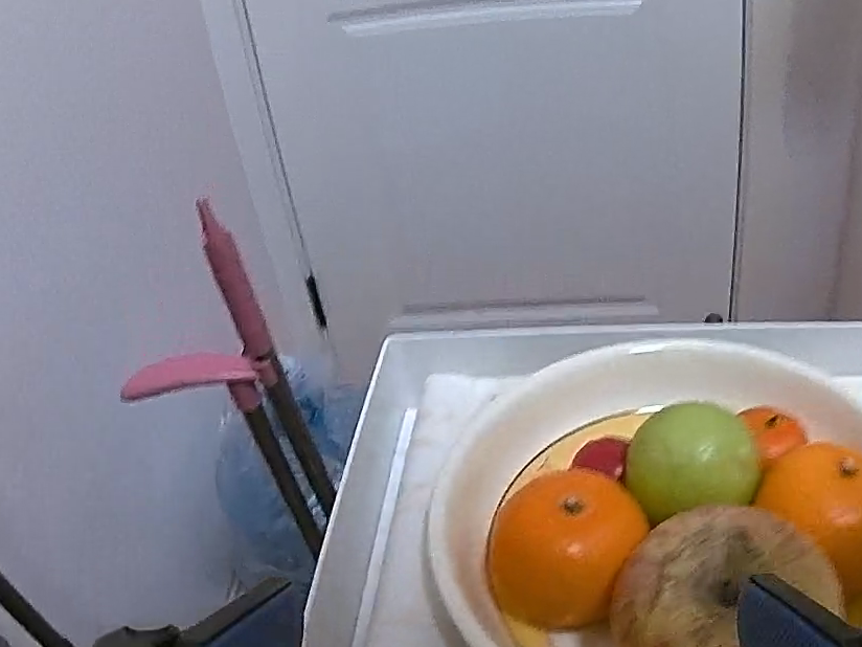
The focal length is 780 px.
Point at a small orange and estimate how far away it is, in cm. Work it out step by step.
Pixel: (562, 538)
Opposite edges: (524, 621), (596, 472)
Size in the image = √((596 - 524)² + (621 - 472)²) = 165 px
Physical size ≈ 5.9 cm
Distance = focal length × physical size / size in the image = 780 × 5.9 / 165 = 27.9 cm
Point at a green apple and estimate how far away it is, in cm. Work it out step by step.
Pixel: (689, 453)
Opposite edges: (625, 472), (754, 445)
Size in the image = √((754 - 625)² + (472 - 445)²) = 132 px
Physical size ≈ 4.9 cm
Distance = focal length × physical size / size in the image = 780 × 4.9 / 132 = 29.0 cm
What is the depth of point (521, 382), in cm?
34.4
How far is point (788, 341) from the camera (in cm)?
36.0
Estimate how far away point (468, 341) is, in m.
0.372
